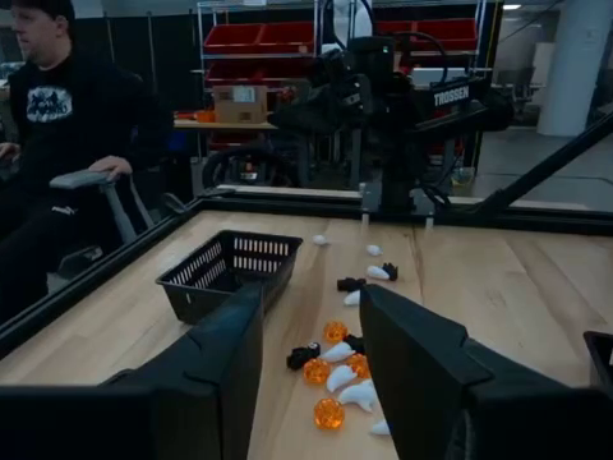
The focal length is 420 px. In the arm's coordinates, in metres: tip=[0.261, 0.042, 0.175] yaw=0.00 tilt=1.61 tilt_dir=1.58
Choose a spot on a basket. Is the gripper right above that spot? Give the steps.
Basket: pixel (243, 257)
Going straight down, the gripper lands: below the image
Error right in the image ~ -0.068 m
Error up in the image ~ 0.406 m
Image right, in the arm's axes = (cos(yaw), sin(yaw)) = (cos(0.00), sin(0.00)) = (1.000, 0.000)
Image up, in the arm's axes = (-sin(yaw), cos(yaw)) = (0.000, 1.000)
Move = error right * image right + error up * image up = -0.068 * (1.000, 0.000) + 0.406 * (0.000, 1.000) = (-0.068, 0.406) m
Goal = tip + move = (0.261, 0.042) + (-0.068, 0.406) = (0.193, 0.448) m
Length of the move = sqrt((-0.068)**2 + 0.406**2) = 0.412 m
Lined up (within 0.02 m)? 0.412 >= 0.02, so no
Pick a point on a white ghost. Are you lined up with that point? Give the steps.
White ghost: pixel (341, 376)
Going straight down, the gripper lands: below the image
Error right in the image ~ 0.035 m
Error up in the image ~ 0.198 m
Image right, in the arm's axes = (cos(yaw), sin(yaw)) = (cos(0.00), sin(0.00)) = (1.000, 0.000)
Image up, in the arm's axes = (-sin(yaw), cos(yaw)) = (0.000, 1.000)
Move = error right * image right + error up * image up = 0.035 * (1.000, 0.000) + 0.198 * (0.000, 1.000) = (0.035, 0.198) m
Goal = tip + move = (0.261, 0.042) + (0.035, 0.198) = (0.296, 0.240) m
Length of the move = sqrt(0.035**2 + 0.198**2) = 0.201 m
Lined up (within 0.02 m)? 0.201 >= 0.02, so no
